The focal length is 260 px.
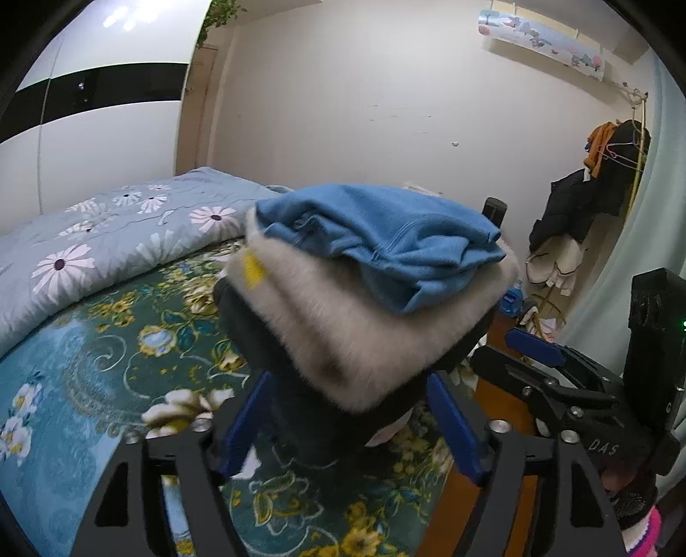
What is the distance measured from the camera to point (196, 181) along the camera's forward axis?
1.032m

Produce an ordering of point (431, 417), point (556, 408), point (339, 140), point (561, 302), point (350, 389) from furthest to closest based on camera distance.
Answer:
point (339, 140) → point (561, 302) → point (431, 417) → point (350, 389) → point (556, 408)

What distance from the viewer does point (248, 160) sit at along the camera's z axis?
7.970ft

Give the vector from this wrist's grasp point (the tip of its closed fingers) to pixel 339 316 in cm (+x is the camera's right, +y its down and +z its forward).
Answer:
(-0.5, -2.5, 3.1)

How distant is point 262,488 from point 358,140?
2146 mm

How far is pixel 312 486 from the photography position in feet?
0.799

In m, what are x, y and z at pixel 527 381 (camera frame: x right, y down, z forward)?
(0.095, 0.043, 0.111)

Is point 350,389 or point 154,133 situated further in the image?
point 154,133

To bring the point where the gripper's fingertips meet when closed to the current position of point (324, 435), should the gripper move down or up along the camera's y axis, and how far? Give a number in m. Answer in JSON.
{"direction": "down", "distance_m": 0.064}

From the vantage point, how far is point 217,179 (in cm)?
107.4

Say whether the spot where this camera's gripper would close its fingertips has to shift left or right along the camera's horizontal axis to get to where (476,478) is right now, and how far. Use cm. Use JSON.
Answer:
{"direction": "right", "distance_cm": 4.2}

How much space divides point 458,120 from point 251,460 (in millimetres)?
1991

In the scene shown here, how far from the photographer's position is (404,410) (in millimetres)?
216

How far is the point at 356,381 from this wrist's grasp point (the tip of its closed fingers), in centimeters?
2.3

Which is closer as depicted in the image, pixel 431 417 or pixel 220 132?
pixel 431 417

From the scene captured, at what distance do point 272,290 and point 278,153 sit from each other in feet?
8.370

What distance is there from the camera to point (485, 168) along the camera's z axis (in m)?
1.422

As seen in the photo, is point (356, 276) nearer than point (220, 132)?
Yes

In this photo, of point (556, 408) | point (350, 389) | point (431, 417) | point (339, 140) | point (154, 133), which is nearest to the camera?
point (556, 408)

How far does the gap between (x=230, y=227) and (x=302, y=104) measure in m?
1.987

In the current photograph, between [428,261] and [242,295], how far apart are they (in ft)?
0.509

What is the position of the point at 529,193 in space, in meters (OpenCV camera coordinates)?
(1.205, -0.714, 1.331)

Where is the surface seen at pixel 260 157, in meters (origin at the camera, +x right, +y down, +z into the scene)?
(-0.905, -1.498, 2.335)

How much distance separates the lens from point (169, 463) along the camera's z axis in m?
0.061

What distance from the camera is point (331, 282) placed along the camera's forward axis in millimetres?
184

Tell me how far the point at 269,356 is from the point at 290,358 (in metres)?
0.018

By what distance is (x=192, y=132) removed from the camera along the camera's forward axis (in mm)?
2401
